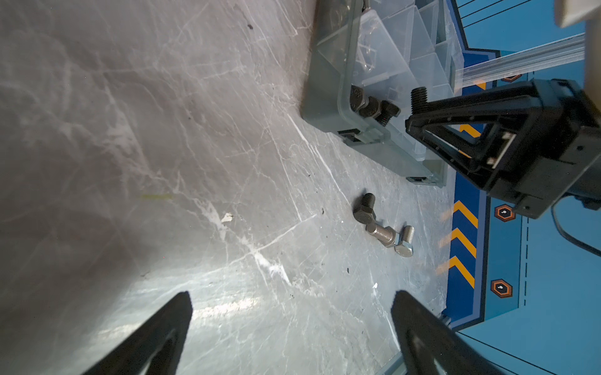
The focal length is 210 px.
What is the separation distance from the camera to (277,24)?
16.4 cm

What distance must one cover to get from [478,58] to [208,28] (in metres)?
0.854

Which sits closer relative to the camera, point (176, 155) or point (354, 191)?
point (176, 155)

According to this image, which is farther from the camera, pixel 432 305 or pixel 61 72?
pixel 432 305

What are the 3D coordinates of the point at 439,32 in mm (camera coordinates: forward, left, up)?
(300, -209, 201)

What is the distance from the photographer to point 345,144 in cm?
23.0

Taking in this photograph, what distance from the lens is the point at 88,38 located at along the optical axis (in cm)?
9.4

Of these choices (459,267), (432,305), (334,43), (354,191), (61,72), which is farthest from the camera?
(459,267)

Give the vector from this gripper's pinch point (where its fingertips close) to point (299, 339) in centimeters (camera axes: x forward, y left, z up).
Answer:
(10.1, -0.7, -8.4)

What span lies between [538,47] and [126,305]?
3.204 ft

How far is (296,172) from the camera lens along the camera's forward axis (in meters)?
0.184

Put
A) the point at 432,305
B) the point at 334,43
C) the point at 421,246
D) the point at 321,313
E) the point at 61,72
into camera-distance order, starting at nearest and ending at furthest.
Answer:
the point at 61,72 → the point at 334,43 → the point at 321,313 → the point at 421,246 → the point at 432,305

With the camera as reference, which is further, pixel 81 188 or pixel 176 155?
pixel 176 155

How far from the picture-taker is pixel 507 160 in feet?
0.515

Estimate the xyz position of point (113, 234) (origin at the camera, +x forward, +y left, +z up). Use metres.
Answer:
(0.103, 0.088, -0.023)

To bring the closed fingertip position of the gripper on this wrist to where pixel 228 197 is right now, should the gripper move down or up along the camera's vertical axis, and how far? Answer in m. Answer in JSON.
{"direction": "up", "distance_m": 0.042}

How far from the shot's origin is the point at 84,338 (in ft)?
0.319

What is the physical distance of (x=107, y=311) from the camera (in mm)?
102

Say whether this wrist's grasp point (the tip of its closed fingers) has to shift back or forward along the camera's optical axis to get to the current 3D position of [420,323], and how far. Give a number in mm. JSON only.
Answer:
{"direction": "back", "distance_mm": 18}

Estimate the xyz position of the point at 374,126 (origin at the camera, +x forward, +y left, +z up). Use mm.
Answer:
(173, -67, 44)

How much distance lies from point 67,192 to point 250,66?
0.121m

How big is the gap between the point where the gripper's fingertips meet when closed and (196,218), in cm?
7.5

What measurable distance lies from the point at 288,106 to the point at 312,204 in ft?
0.279

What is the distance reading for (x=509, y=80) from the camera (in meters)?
0.637

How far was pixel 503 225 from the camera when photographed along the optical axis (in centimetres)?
60.0

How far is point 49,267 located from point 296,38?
204mm

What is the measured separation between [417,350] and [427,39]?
0.277 meters
